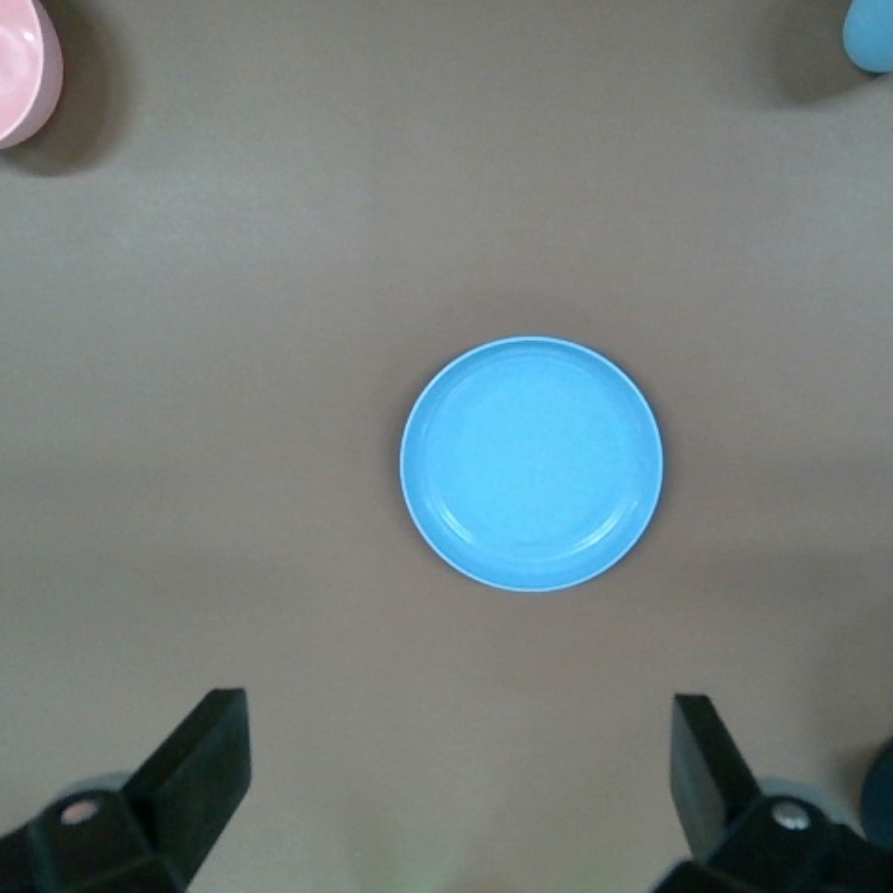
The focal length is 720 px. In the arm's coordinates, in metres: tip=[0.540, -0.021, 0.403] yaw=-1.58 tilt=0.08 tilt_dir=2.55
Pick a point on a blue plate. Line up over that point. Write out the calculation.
Blue plate: at (533, 447)
Where the gripper would land: (516, 433)
Error right in the picture ≈ 0.012 m
Error up in the picture ≈ -0.011 m
Picture right, in the arm's axes = (cos(yaw), sin(yaw)) = (cos(-1.58), sin(-1.58)) = (-0.009, -1.000)
Picture up, in the arm's axes = (-sin(yaw), cos(yaw)) = (1.000, -0.009)
Move = error right × picture right + error up × picture up = 0.012 × (-0.009, -1.000) + (-0.011) × (1.000, -0.009) = (-0.011, -0.012) m
New position = tip + move = (0.540, -0.021) + (-0.011, -0.012) = (0.529, -0.033) m
Distance to move = √((-0.011)² + (-0.012)²) = 0.016 m
Lined up to begin with (within 0.02 m)? 0.016 < 0.02, so yes
